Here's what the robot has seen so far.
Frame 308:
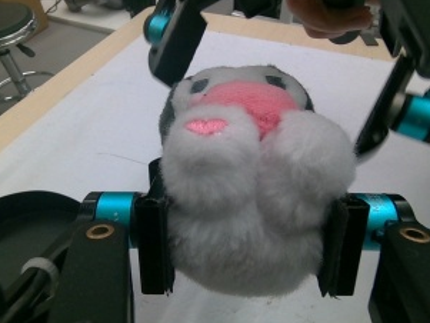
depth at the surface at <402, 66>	12.5 centimeters
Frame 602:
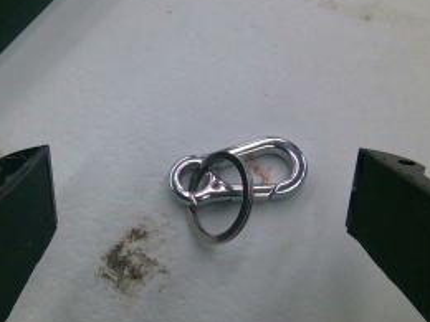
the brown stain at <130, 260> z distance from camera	12.4 centimeters
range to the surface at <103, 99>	15.2 centimeters
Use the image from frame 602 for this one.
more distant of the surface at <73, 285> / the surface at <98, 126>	The surface at <98, 126>
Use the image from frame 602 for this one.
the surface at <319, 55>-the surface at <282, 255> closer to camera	The surface at <282, 255>
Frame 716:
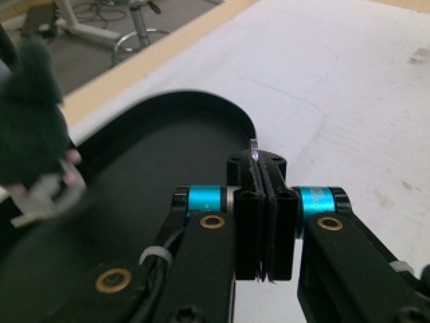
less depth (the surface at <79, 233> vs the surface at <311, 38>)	The surface at <79, 233>
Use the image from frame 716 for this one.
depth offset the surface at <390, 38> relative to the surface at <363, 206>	17.6 centimeters
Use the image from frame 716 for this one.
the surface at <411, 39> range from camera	42.8 centimeters
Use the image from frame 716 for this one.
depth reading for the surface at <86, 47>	175.6 centimeters
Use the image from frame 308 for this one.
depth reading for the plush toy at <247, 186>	6.7 centimeters
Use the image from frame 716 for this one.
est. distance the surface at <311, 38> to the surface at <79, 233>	41.6 centimeters
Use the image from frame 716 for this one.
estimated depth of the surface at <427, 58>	39.7 centimeters
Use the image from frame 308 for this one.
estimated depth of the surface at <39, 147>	35.7 centimeters
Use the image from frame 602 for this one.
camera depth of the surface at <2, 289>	6.6 centimeters
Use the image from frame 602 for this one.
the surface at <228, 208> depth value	13.2 centimeters
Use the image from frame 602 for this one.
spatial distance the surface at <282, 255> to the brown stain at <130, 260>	5.2 centimeters
